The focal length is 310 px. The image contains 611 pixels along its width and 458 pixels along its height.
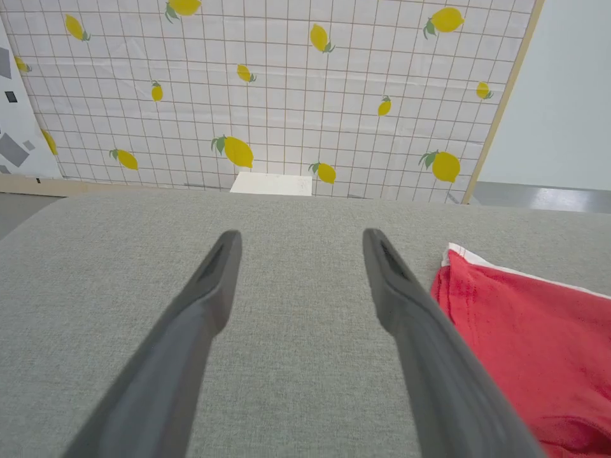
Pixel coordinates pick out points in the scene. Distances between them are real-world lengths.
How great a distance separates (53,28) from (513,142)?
133.3 centimetres

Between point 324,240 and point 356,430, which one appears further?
point 324,240

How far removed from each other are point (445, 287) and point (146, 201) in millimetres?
339

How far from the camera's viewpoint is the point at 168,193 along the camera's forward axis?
391mm

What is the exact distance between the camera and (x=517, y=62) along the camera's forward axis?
0.716m

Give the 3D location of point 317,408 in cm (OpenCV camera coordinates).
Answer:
(0.7, 10.5, 18.5)

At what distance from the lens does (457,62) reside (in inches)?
28.20

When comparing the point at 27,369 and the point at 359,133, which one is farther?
the point at 359,133

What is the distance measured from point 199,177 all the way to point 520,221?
2.608 feet

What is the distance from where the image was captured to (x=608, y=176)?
107.4 cm

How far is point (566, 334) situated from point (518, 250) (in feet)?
0.380

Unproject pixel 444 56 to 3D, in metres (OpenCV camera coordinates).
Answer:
(0.323, -0.403, 0.710)

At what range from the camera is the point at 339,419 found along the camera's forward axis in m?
0.182

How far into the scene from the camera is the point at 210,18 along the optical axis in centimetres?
66.3

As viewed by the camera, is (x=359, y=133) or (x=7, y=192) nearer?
(x=359, y=133)

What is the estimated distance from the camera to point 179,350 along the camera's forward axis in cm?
6.5

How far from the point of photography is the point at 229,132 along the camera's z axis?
2.698 feet

